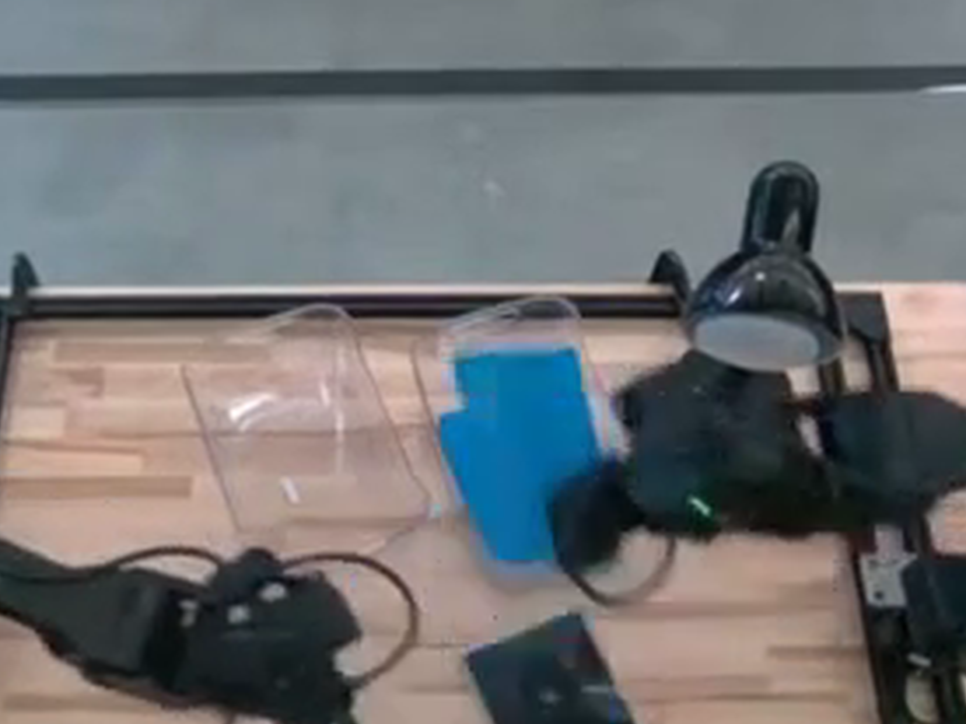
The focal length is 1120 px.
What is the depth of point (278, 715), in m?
0.706
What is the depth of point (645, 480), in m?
0.653
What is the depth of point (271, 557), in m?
0.887
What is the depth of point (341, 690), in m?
0.845
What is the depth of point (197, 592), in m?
0.742
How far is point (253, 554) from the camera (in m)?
0.881
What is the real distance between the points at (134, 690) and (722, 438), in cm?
39.2
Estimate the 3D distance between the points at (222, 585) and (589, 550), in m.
0.312
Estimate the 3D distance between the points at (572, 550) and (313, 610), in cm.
19.7
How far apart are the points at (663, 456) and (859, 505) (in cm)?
11.0
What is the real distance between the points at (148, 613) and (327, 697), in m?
0.175
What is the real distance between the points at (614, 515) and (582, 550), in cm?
3.4
